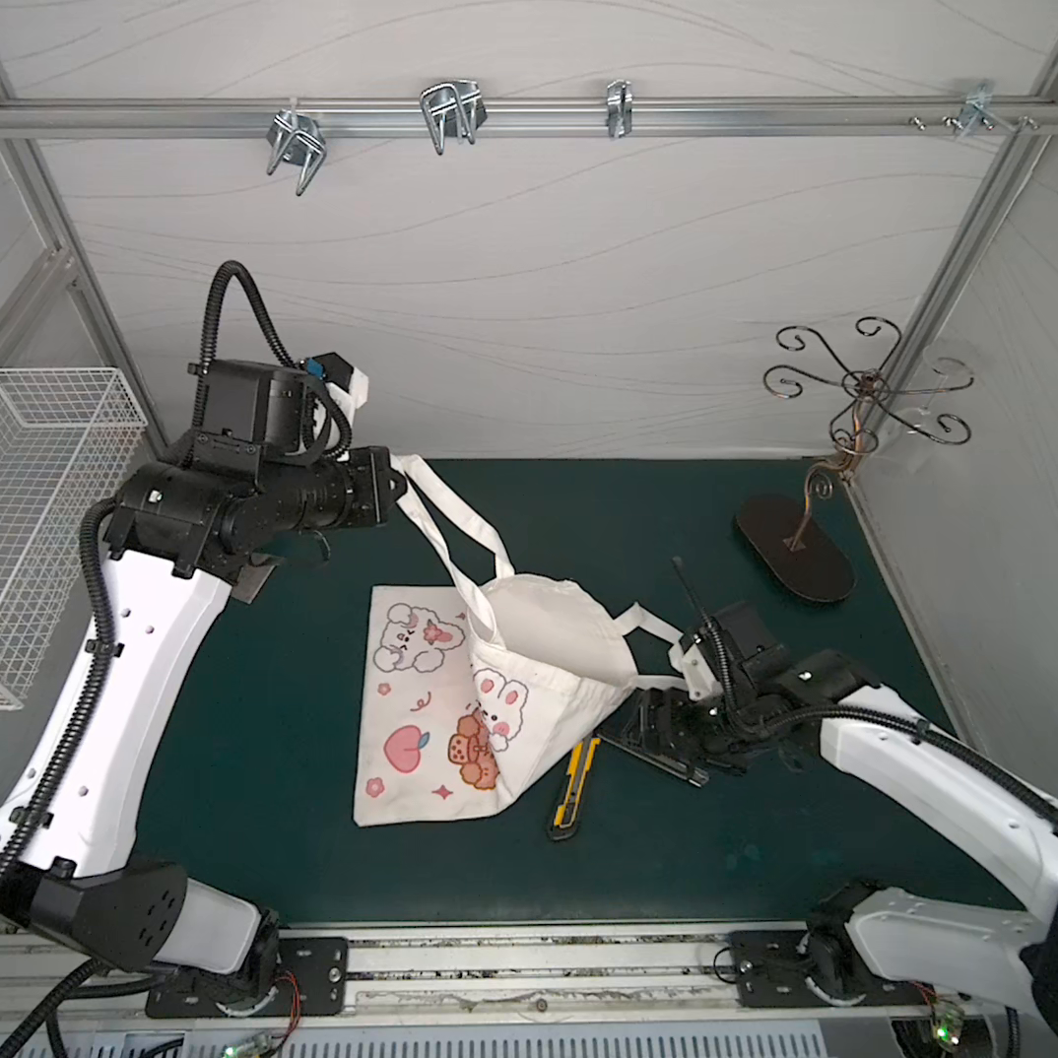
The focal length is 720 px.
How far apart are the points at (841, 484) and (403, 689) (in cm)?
82.7
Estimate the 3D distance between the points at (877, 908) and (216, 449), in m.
0.675
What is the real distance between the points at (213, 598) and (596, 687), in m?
0.511
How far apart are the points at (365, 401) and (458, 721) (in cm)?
46.5
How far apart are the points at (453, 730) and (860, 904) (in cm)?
46.9
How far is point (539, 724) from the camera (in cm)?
81.8
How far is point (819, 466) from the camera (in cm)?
99.9
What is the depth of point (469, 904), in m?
0.795
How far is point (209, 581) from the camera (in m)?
0.442
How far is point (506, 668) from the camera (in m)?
0.796
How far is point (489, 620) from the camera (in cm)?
77.9
